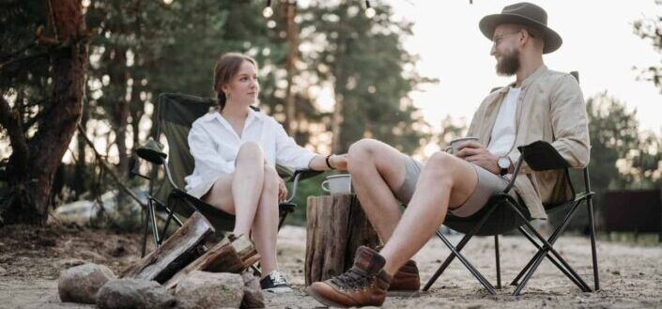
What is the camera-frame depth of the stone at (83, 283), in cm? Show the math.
Edge pixels: (58, 278), (115, 278)
Real size across the line of sight ≈ 20.8 cm
Apparent size = 115 - 58 = 57 px
Focal length ≈ 680 px
Distance from the camera = focal length × real size / apparent size = 680 × 20.8 / 57 = 248.1 cm
